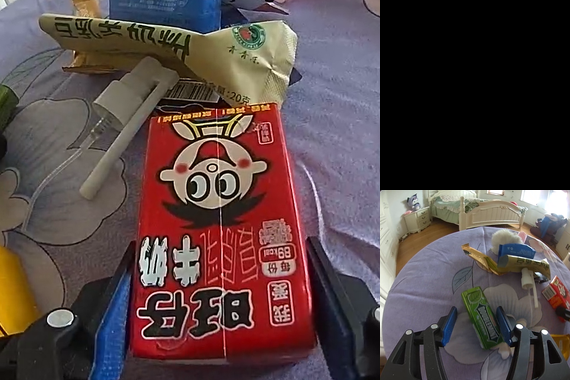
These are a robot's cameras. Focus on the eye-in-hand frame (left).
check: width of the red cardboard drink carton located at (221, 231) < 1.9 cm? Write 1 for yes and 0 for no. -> 0
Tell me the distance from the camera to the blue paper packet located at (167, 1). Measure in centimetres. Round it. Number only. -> 17
